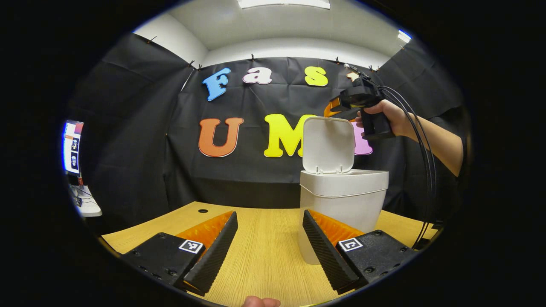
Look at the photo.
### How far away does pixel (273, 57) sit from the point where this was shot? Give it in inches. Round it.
34 in

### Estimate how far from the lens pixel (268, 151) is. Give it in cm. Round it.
77 cm

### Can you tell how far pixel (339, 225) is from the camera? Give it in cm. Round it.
10 cm

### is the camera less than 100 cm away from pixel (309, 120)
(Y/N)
Y

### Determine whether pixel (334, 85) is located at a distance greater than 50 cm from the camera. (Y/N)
Y

